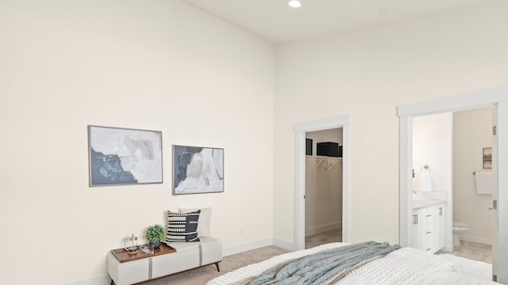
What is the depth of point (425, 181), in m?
4.824
